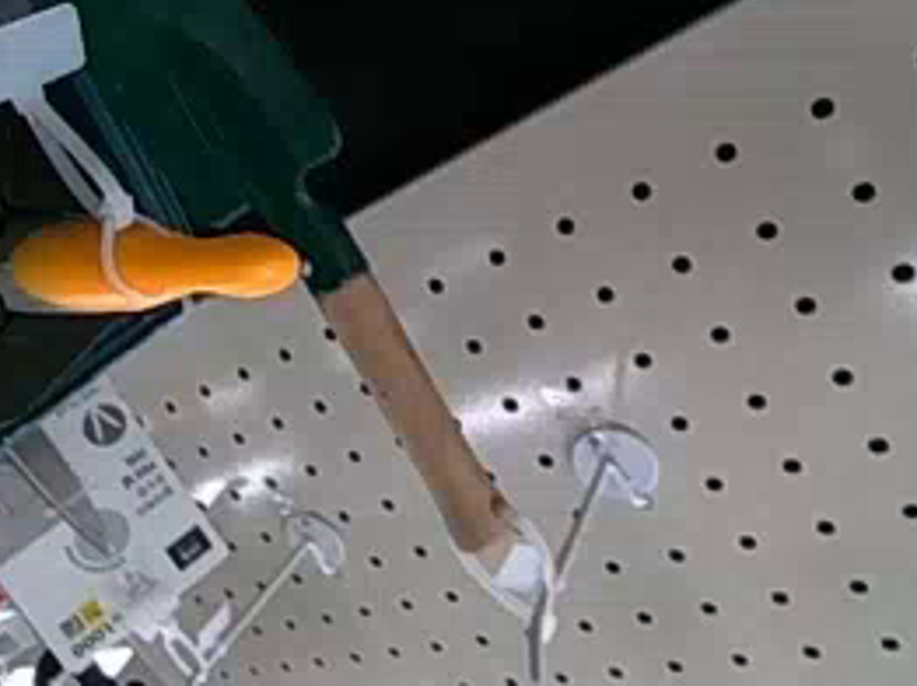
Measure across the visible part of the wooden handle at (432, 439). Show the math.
True size ≈ 9.1 cm
Endpoints: (344, 283), (500, 557)
Size in the image = √((500 - 344)² + (557 - 283)²) = 315 px
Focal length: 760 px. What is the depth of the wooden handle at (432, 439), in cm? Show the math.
Distance = focal length × true size / size in the image = 760 × 9.1 / 315 = 22.0 cm
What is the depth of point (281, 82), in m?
0.19
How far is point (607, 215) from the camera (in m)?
0.26
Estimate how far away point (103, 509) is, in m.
0.30
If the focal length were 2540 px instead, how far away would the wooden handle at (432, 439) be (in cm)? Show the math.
Distance = focal length × true size / size in the image = 2540 × 9.1 / 315 = 73.4 cm
